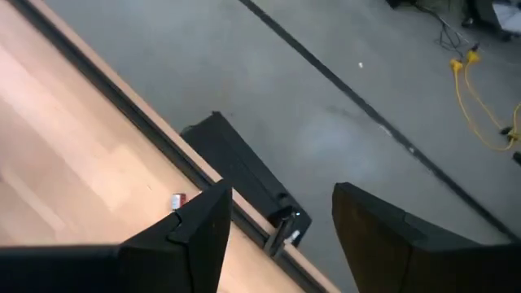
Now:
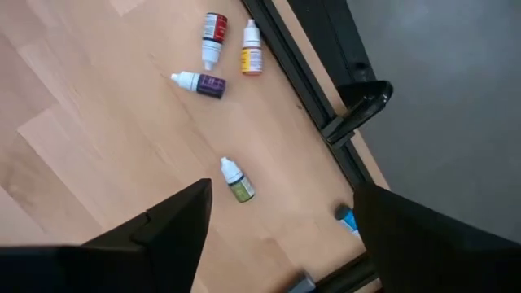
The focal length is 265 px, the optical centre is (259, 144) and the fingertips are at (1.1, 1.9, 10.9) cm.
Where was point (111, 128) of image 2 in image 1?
out of view
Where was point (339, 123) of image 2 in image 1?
[273, 240]
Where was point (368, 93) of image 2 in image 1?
[284, 215]
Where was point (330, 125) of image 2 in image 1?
[268, 243]
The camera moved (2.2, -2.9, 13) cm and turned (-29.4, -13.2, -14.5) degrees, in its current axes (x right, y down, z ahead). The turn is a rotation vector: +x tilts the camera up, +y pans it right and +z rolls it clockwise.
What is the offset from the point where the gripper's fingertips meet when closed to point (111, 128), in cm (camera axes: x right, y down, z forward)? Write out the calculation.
Same point in image 1: out of view, so can't triangulate
Depth ≈ 25.2 cm
Right of the camera = (x − centre x) × depth / focal length = (111 − 259) × 25.2 / 265 = -14.1 cm
Down from the camera = (y − centre y) × depth / focal length = (128 − 144) × 25.2 / 265 = -1.5 cm
Offset = (right, down, depth) − fingertips = (-14.1, -1.5, 25.2) − (1.1, 1.9, 10.9) = (-15.2, -3.4, 14.3) cm
Would closing now pinch that exact spot? no
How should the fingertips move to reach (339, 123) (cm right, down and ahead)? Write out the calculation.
Same point in image 1: (273, 240)
Lens distortion: small, but the shift is too small to rely on once the turn is undone
Depth ≈ 24.8 cm
Right of the camera = (x − centre x) × depth / focal length = (339 − 259) × 24.8 / 265 = 7.5 cm
Down from the camera = (y − centre y) × depth / focal length = (123 − 144) × 24.8 / 265 = -2.0 cm
Offset = (right, down, depth) − fingertips = (7.5, -2.0, 24.8) − (1.1, 1.9, 10.9) = (6.4, -3.9, 13.9) cm
Would closing now pinch that exact spot? no
